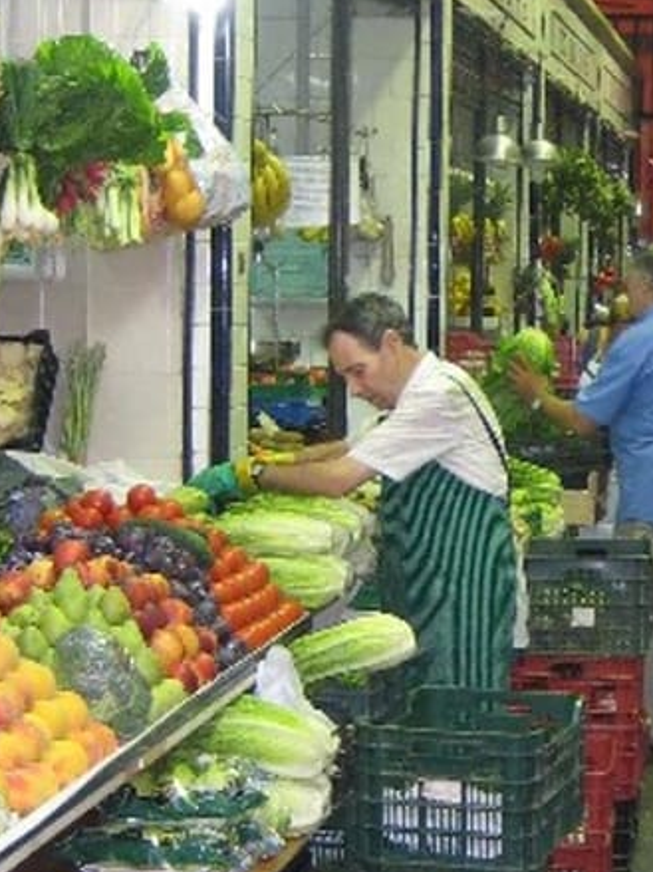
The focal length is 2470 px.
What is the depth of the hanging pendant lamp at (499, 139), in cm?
1247.7
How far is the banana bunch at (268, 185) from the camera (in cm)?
805.5
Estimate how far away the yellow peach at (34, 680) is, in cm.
430.9
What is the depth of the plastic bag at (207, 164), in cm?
639.1
